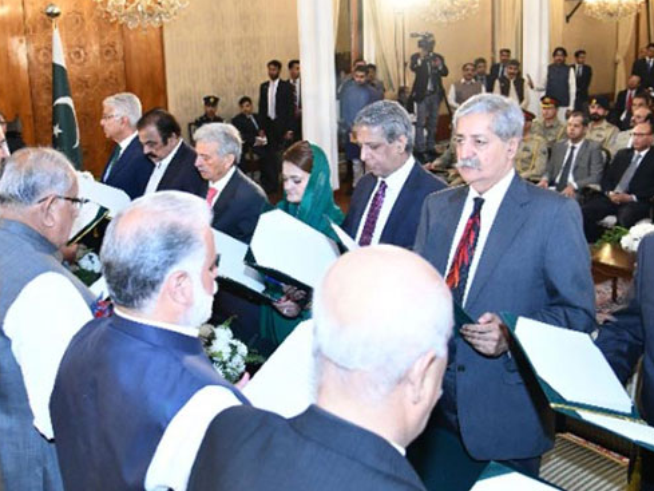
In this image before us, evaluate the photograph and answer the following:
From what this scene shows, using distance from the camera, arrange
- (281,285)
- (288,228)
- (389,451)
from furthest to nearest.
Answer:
(281,285) → (288,228) → (389,451)

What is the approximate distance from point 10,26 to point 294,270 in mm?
8102

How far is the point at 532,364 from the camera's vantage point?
1.83 meters

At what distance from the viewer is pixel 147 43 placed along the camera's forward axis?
11050 millimetres

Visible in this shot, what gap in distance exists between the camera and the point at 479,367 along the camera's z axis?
268 centimetres

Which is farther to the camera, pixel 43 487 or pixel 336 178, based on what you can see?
pixel 336 178

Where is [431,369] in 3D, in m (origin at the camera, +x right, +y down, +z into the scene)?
(0.15, 0.18, 1.26)

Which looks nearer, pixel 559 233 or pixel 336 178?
pixel 559 233

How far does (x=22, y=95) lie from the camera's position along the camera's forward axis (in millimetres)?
10097

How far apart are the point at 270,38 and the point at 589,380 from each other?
11494mm

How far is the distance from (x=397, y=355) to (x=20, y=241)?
1.42 meters

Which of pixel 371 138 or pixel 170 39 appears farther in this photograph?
pixel 170 39

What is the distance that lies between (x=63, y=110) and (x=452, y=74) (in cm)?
878

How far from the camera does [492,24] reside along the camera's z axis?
15.7 meters

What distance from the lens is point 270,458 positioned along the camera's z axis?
1212 mm

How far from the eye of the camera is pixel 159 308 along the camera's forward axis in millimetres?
1714

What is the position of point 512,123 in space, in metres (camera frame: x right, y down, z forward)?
(0.59, -0.39, 2.68)

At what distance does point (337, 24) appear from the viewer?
42.7 ft

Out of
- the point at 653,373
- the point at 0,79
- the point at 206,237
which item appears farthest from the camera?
the point at 0,79

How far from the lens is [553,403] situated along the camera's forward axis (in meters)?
1.73

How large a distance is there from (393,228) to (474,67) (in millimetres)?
10832

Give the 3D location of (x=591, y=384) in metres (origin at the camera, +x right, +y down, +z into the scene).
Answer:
(0.61, 0.32, 1.95)

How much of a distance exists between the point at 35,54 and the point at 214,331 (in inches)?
321
